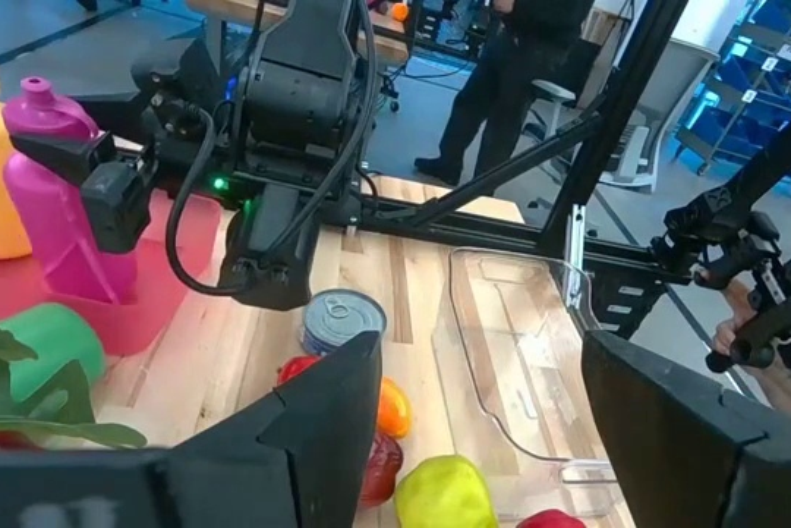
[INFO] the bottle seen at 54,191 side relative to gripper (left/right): Left
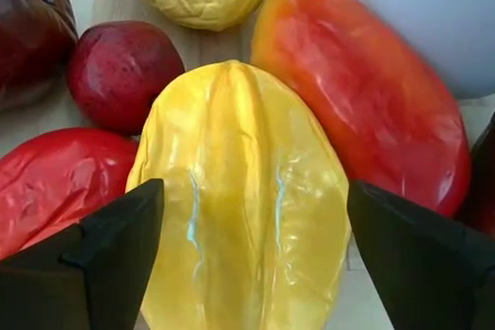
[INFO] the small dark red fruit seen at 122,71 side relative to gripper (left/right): Left
